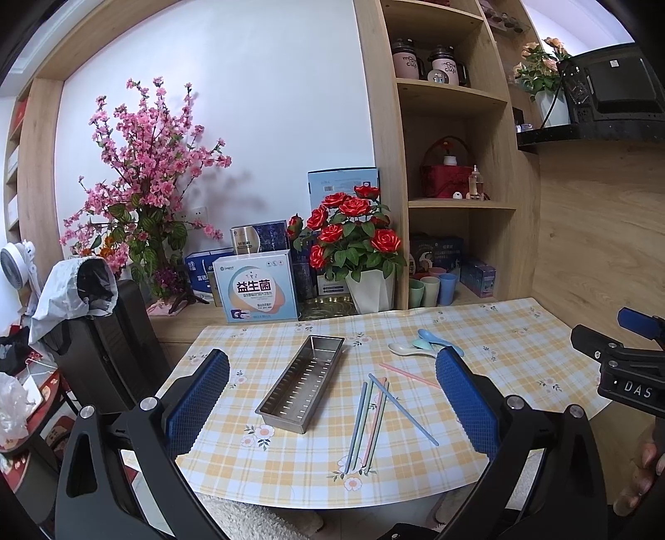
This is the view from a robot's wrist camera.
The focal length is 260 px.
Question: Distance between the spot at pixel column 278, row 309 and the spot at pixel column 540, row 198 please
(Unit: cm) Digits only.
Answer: 104.7

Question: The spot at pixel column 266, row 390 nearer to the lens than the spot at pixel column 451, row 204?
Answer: Yes.

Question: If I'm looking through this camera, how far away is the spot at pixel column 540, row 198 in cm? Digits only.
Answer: 65.8

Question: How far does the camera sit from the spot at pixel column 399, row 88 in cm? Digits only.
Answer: 60.7

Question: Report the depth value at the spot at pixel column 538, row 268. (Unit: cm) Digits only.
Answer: 72.3

